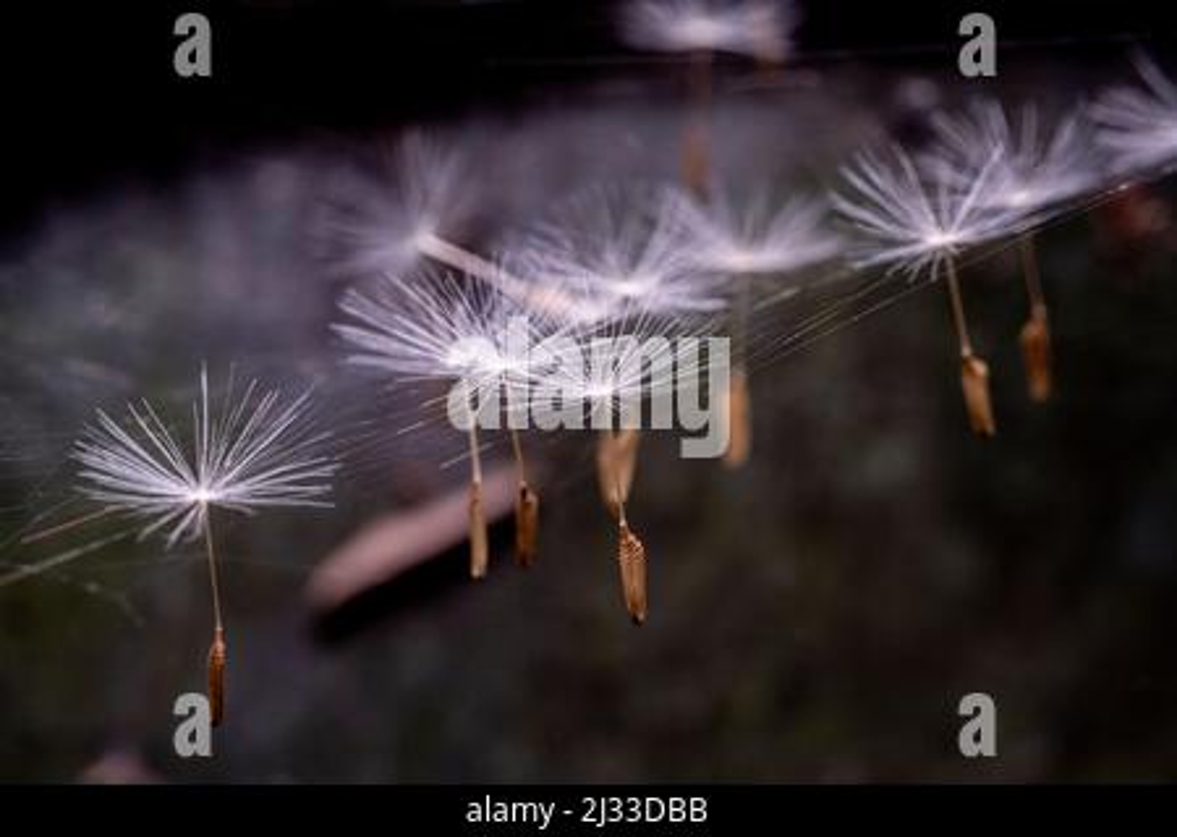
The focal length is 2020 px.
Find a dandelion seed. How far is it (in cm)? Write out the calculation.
Pixel: (207, 477)
Opposite edges: (87, 498), (325, 438)
Size in the image = √((325 - 87)² + (498 - 438)²) = 245 px
Real size ≈ 1.1 cm
Depth = focal length × real size / size in the image = 2020 × 1.1 / 245 = 9.1 cm
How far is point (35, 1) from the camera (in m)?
0.107
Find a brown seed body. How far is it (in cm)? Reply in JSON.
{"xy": [631, 571], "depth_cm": 8.8}
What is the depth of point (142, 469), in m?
0.094
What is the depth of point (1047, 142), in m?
0.111
